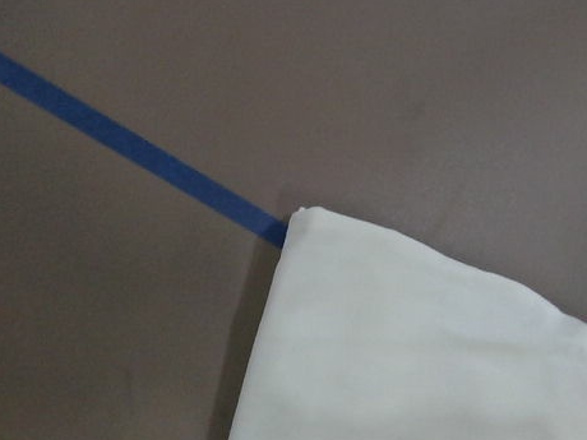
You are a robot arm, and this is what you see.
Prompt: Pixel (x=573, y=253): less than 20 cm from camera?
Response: No.

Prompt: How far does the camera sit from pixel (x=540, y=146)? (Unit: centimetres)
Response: 31.4 cm.

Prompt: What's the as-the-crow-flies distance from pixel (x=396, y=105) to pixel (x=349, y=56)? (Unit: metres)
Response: 0.032 m.

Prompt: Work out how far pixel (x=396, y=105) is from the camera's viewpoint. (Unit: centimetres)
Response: 28.1 cm.

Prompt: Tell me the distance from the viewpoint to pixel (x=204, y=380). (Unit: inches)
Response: 8.3 in.

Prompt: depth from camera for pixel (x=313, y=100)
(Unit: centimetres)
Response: 26.2 cm.

